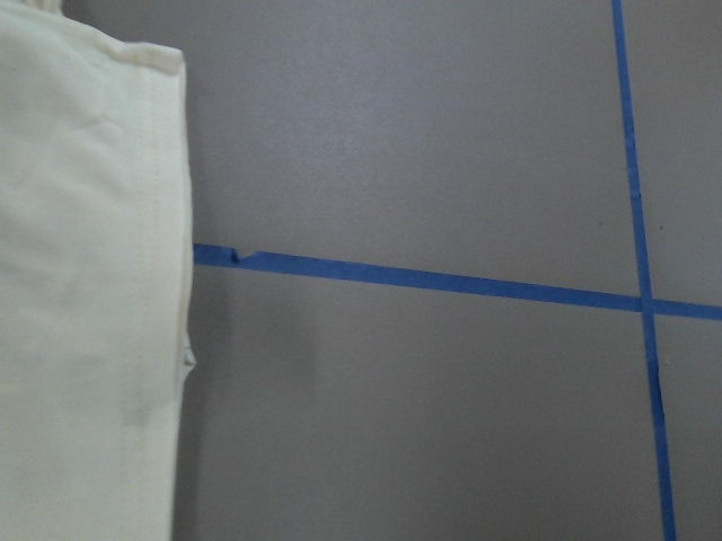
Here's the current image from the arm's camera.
Point (692, 406) further away than point (292, 182)?
yep
Can you tell me which is farther away, point (605, 81) or point (491, 306)?
point (605, 81)
What's the front-to-back distance from point (17, 247) to point (612, 113), relative to the camera in millimeters?
153
Are the camera and point (495, 268) separated by more than 590 mm?
nope
Estimate how far point (605, 81) lies from point (495, 268) in the physical scene. I need it in millimeters.
183
